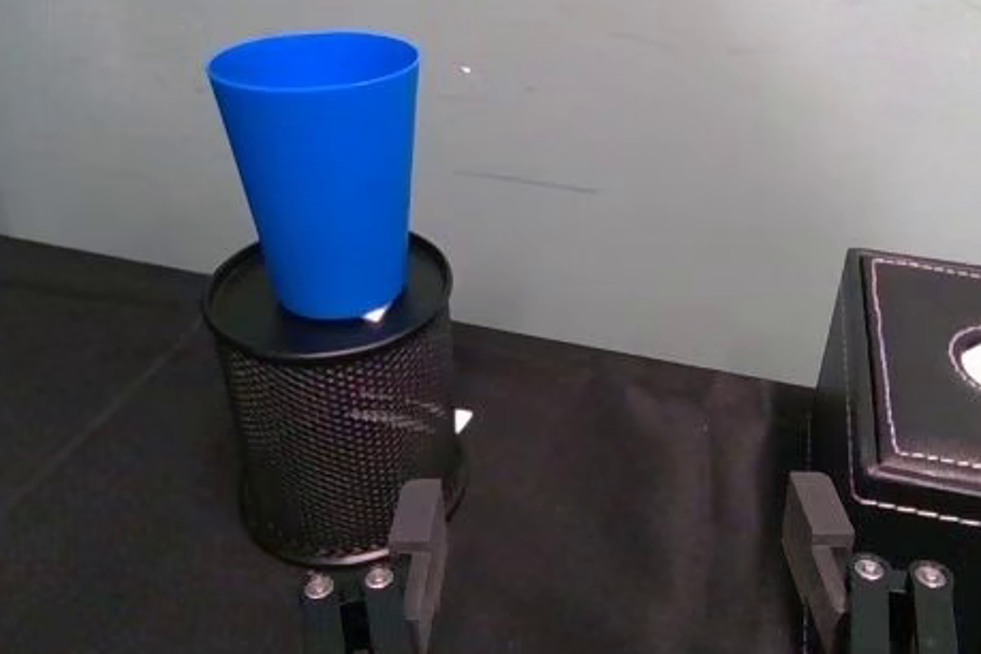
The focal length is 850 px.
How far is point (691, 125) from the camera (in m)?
0.631
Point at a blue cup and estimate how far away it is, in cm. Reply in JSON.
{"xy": [315, 103], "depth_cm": 23.0}
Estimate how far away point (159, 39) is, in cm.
74.3
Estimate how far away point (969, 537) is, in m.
0.224
